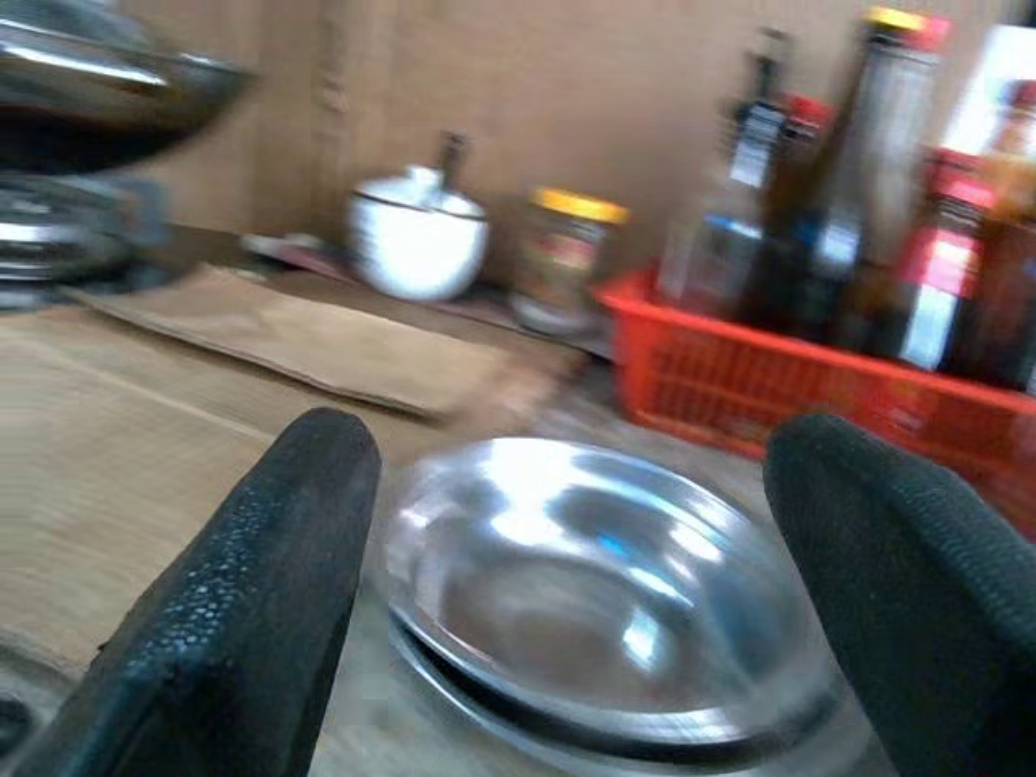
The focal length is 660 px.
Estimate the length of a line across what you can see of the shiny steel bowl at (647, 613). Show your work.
Physical size ≈ 13.9 cm
Edge pixels: (401, 488), (821, 702)
Apparent size = √((821 - 401)² + (702 - 488)²) = 471 px
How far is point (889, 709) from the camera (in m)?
0.07
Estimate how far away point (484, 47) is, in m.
0.60
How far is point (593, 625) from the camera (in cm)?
23.2
